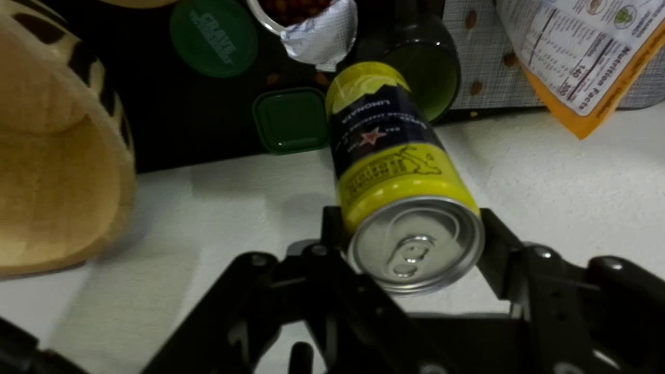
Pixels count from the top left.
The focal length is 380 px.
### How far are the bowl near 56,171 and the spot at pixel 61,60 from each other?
The estimated distance from the spot at pixel 61,60 to the bowl near 56,171 is 23.0 centimetres.

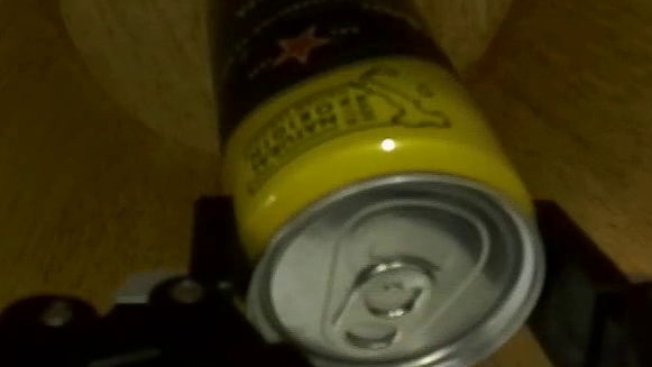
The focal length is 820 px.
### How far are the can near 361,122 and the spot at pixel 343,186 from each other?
The estimated distance from the spot at pixel 343,186 to the can near 361,122 is 1.3 centimetres.

